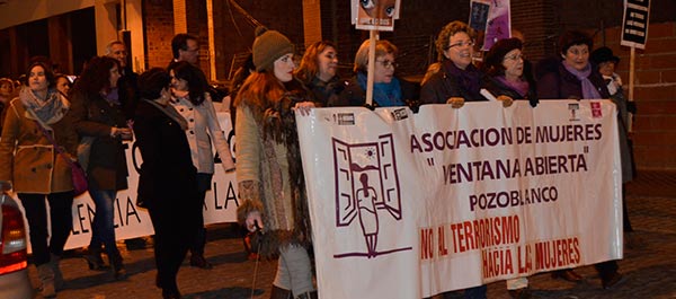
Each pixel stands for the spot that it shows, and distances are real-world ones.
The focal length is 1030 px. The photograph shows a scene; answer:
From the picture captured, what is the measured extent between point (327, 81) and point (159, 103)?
1.35 meters

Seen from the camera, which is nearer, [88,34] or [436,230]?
[436,230]

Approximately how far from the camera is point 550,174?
7.35 m

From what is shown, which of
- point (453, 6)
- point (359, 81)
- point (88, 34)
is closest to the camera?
point (359, 81)

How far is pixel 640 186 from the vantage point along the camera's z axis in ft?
45.9

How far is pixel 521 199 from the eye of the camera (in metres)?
7.13

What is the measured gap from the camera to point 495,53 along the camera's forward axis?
7.69m

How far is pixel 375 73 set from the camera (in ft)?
24.0

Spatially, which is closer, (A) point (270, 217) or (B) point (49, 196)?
(A) point (270, 217)

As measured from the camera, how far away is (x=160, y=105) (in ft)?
26.3

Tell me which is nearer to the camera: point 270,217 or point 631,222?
point 270,217

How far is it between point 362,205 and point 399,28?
650 inches

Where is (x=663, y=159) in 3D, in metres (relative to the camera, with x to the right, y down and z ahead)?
(4.38, 0.14, 13.85)

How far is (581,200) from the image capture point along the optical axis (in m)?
7.56

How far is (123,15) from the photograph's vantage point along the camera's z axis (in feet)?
80.0

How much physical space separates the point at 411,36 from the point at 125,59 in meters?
11.5

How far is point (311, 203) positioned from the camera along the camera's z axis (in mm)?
5969

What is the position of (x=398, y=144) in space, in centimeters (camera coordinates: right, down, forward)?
(37, -3, 636)

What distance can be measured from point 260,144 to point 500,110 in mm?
1840

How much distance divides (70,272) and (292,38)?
14.4 metres

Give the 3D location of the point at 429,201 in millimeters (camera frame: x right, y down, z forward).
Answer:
(584, 330, 6535)

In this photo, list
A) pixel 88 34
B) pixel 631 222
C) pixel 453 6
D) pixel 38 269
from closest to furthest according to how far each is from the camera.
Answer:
1. pixel 38 269
2. pixel 631 222
3. pixel 453 6
4. pixel 88 34

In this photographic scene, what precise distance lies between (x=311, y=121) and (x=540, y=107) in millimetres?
2089
